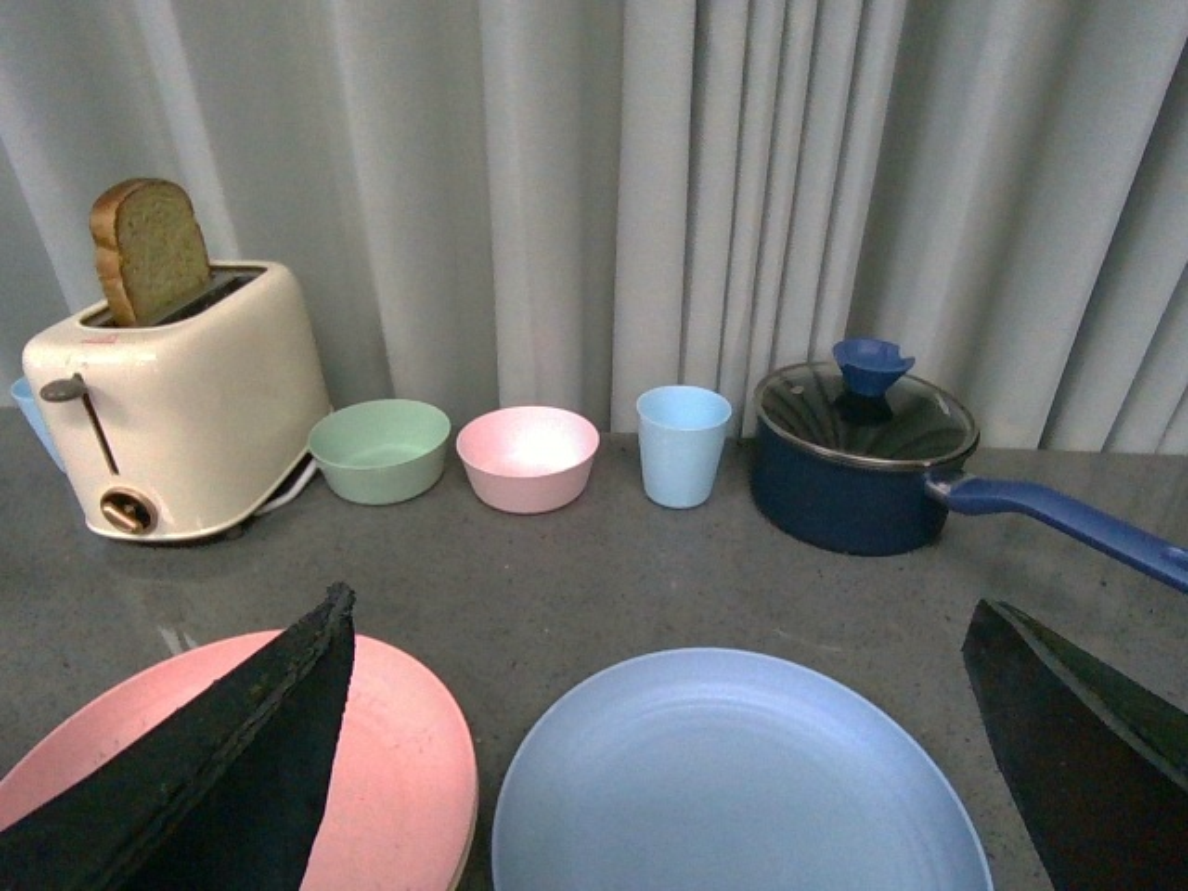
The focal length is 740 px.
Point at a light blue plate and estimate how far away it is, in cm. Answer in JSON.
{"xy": [732, 780], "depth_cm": 38.7}
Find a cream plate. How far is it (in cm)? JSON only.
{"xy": [464, 839], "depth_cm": 33.3}
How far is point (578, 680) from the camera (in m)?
0.456
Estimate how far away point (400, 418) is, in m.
0.687
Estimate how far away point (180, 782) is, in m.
0.065
